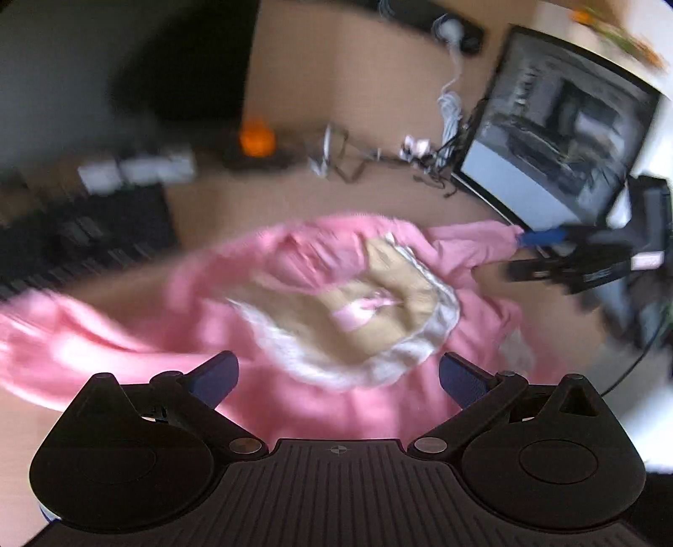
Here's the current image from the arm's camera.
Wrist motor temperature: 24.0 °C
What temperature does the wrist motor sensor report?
The wrist motor sensor reports 24.0 °C.

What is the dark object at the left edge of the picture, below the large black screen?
A black keyboard

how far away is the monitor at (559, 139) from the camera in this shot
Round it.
18 inches.

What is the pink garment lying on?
The pink garment is lying on a brown table.

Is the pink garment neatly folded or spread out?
Spread out

